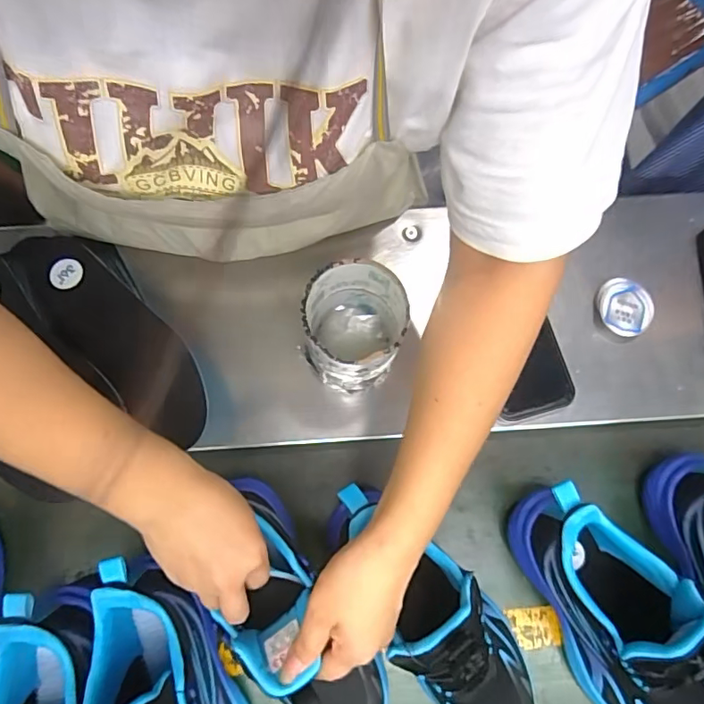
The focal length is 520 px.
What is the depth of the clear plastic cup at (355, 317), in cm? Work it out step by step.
Edges: (353, 259), (353, 391)
True size ~ 11.5 cm
Size in pixels = 391 - 259 = 132 px
Depth = focal length * true size / size in pixels = 520 * 11.5 / 132 = 45.3 cm
